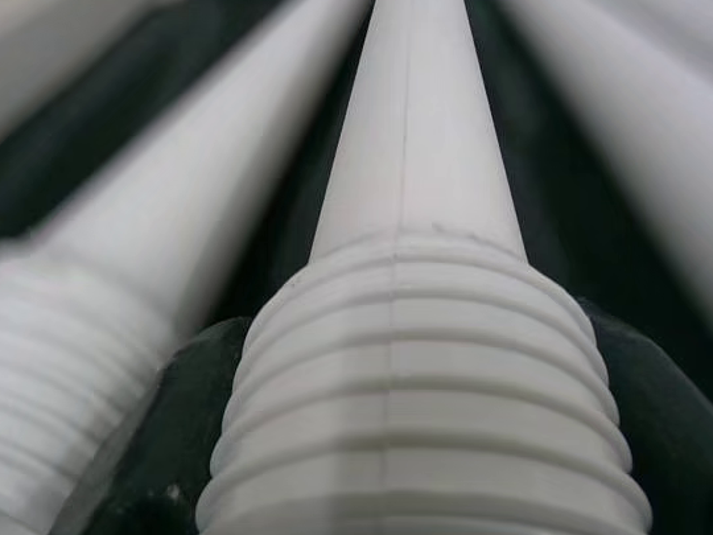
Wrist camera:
how far is it the spot at pixel (299, 282) to the spot at pixel (462, 287)
Give it in mm.

21

How far from the spot at pixel (413, 247) is the spot at pixel (213, 387) (mm)?

30

Where along the depth axis is the spot at pixel (213, 387), counting from the camera (mm)?

63

Between the spot at pixel (164, 164) and the spot at pixel (413, 247), which is at greater depth?

spot at pixel (164, 164)

Can you estimate how far the spot at pixel (38, 484) is from the spot at pixel (70, 460) (mm)?

4

Could you estimate how far the spot at pixel (462, 287) is from the camera (mm)?

60

